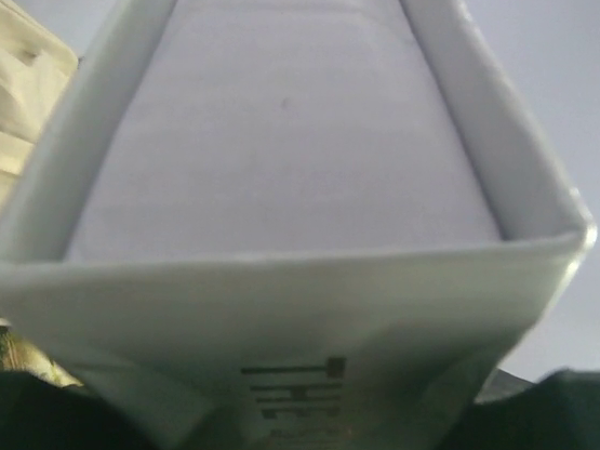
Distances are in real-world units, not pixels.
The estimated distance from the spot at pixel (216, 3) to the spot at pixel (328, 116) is 44 mm.
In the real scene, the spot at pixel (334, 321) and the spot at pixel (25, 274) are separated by 32 mm, point to point.
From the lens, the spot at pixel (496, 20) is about 721 mm away.
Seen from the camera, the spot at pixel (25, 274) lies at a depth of 48 mm.
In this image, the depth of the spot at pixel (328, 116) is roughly 75 mm.
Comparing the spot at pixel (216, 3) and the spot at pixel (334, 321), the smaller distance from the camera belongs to the spot at pixel (334, 321).
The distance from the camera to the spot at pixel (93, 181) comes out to 68 mm.
